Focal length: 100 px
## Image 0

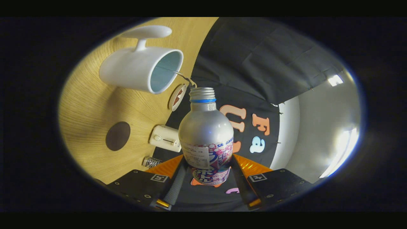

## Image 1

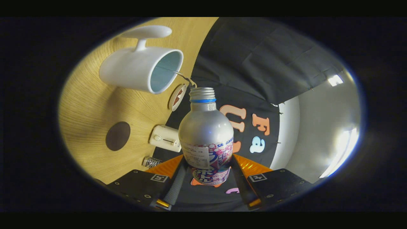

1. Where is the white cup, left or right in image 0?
left
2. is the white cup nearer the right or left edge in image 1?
left
